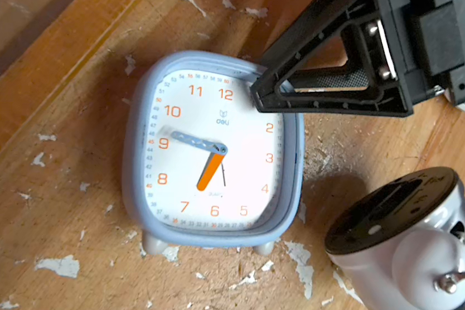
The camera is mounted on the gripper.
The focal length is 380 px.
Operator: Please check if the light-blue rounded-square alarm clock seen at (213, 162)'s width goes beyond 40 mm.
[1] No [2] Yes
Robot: [2]
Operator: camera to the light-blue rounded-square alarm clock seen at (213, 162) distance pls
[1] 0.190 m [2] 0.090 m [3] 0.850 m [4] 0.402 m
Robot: [1]
